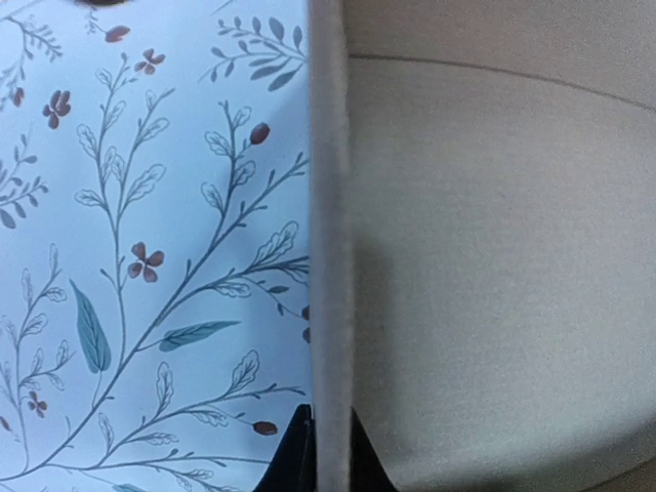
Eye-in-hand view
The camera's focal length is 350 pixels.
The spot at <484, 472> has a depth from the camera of 10.3 centimetres.
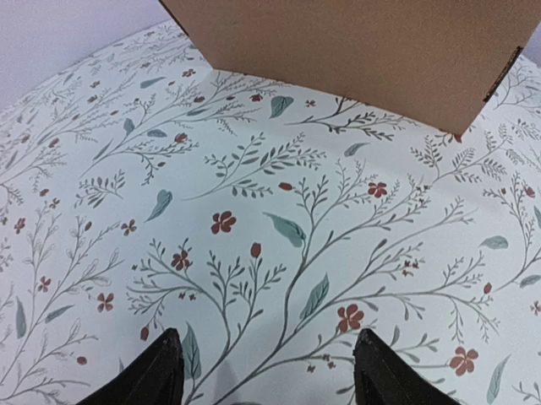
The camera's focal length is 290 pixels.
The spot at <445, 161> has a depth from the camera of 19.5 centimetres.
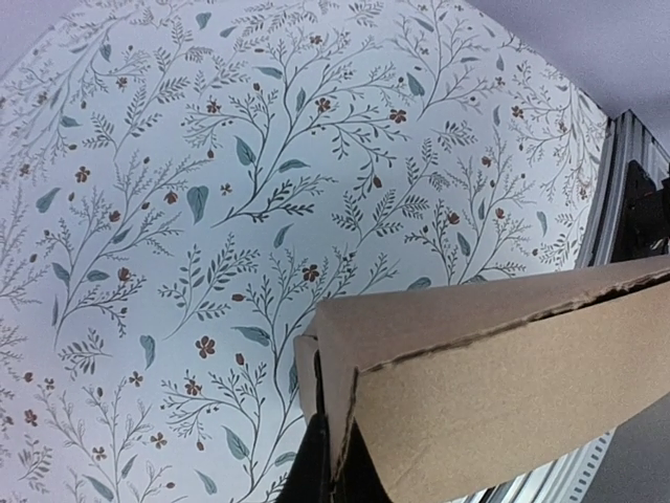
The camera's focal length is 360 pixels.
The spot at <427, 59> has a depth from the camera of 36.5 centimetres.
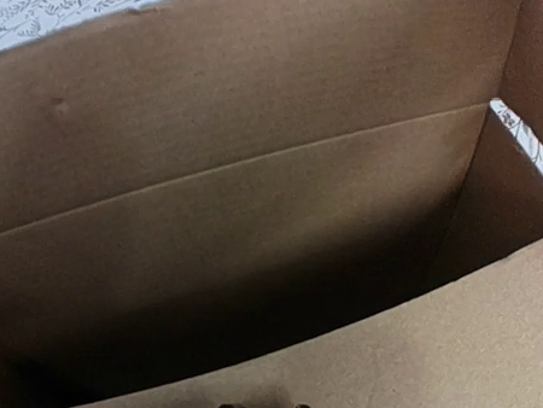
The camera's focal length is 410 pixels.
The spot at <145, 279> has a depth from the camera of 16.3 centimetres.
